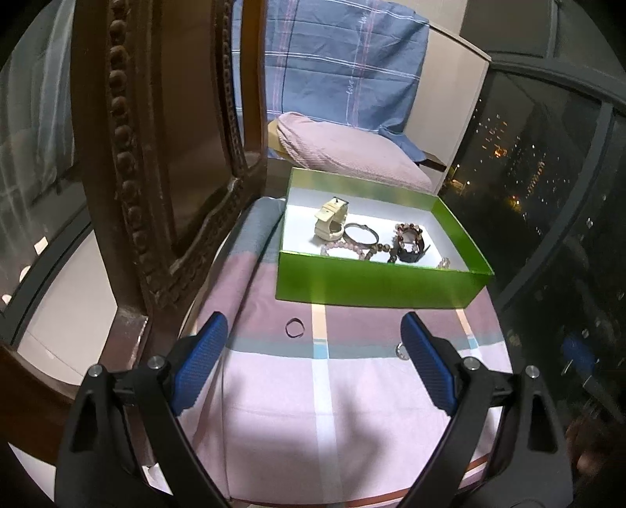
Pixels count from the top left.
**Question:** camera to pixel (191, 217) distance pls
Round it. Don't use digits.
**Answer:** seven inches

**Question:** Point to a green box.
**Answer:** (376, 279)

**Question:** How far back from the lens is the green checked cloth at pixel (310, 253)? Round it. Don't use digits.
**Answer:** not visible

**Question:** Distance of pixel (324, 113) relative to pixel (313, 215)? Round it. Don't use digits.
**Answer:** twenty-nine inches

